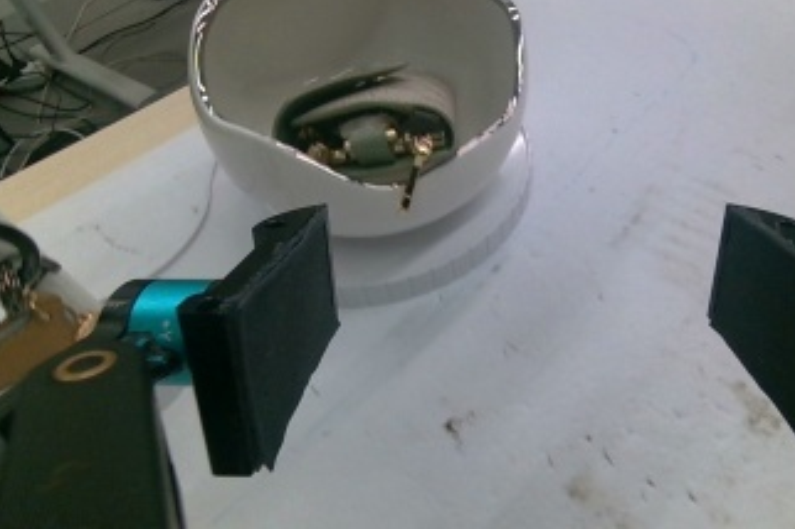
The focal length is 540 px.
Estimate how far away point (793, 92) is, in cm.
33.1
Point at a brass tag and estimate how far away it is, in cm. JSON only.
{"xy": [11, 349], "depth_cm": 16.1}
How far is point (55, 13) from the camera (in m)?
1.682
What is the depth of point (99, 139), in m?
0.350
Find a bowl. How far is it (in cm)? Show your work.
Pixel: (361, 201)
Edge pixels: (191, 86), (524, 86)
Span in pixels = 524 - 191 = 333 px
Actual span ≈ 12.5 cm
Distance from the camera = focal length · actual span / span in pixels = 540 · 12.5 / 333 = 20.3 cm
